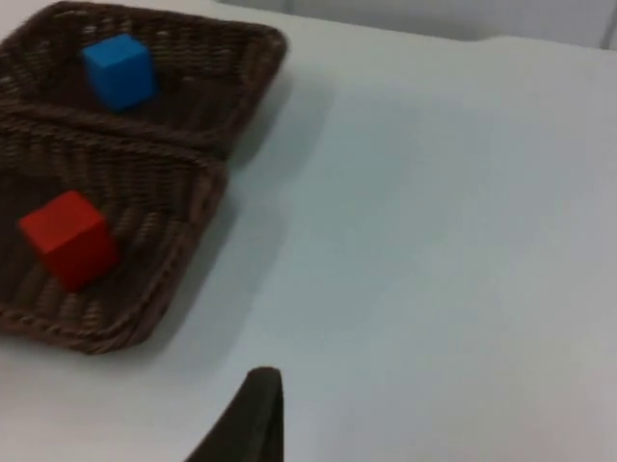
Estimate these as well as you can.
Could you tell me the width of the blue cube seen at column 119, row 63? Measure in cm. Leave out the unit. 6.9
Quick one: depth of the red cube seen at column 69, row 235? Measure in cm. Leave out the unit. 44.2
How far from the camera would you say the blue cube seen at column 119, row 63 is? Measure in cm. Leave out the unit. 58.1
